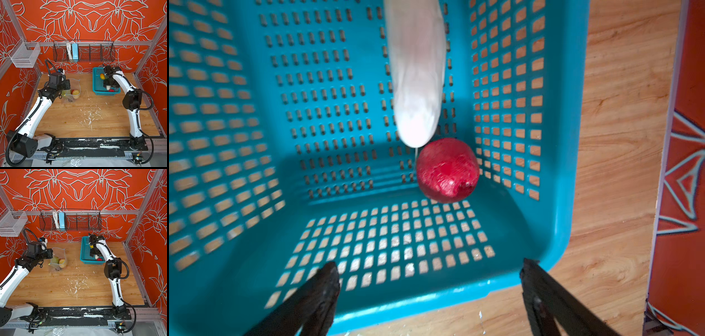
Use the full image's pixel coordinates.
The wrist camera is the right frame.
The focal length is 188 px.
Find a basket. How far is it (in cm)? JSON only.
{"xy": [554, 204], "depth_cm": 12.6}
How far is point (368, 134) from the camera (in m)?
0.20
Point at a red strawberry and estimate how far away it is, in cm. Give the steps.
Pixel: (447, 170)
Edges: (417, 178), (477, 163)
Size in pixels = sqrt((477 - 417)^2 + (178 - 163)^2) = 62 px
Physical size ≈ 5.7 cm
Distance = focal length * physical size / size in pixels = 188 * 5.7 / 62 = 17.3 cm
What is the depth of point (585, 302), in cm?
30.6
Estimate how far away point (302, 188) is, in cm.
19.9
